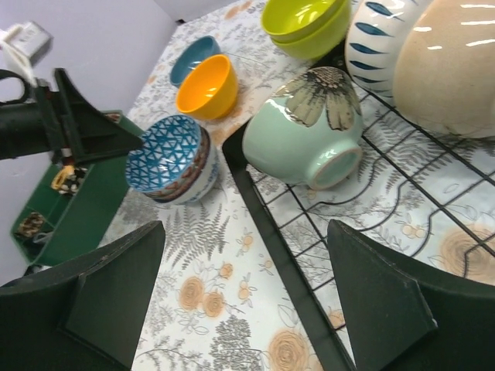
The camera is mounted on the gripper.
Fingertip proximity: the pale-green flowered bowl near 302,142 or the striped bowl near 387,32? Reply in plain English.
Considering the pale-green flowered bowl near 302,142 and the striped bowl near 387,32, the one nearest the gripper tips turns out to be the pale-green flowered bowl.
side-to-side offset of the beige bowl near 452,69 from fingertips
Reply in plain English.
The lateral shift required before the jaws line up with the beige bowl near 452,69 is 12.7 centimeters right.
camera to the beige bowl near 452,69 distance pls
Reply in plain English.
The beige bowl near 452,69 is at a depth of 18.5 centimeters.
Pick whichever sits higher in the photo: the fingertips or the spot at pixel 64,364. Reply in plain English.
In the photo, the fingertips appear higher than the spot at pixel 64,364.
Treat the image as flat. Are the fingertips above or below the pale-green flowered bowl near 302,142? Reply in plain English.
In the image, the fingertips are below the pale-green flowered bowl near 302,142.
